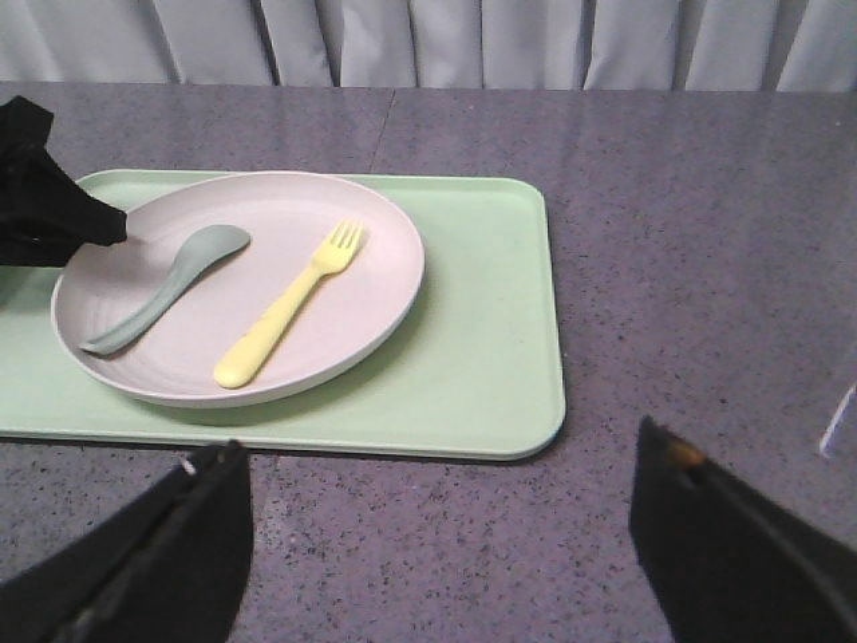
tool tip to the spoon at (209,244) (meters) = 0.376
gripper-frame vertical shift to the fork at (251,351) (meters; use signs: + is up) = -0.089
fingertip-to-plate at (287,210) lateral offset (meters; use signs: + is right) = -0.109
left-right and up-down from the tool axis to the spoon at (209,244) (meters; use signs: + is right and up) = (-0.153, -0.049)
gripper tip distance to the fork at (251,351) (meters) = 0.288
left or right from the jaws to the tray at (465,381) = right
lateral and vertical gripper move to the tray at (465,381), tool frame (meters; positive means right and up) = (0.019, -0.101)
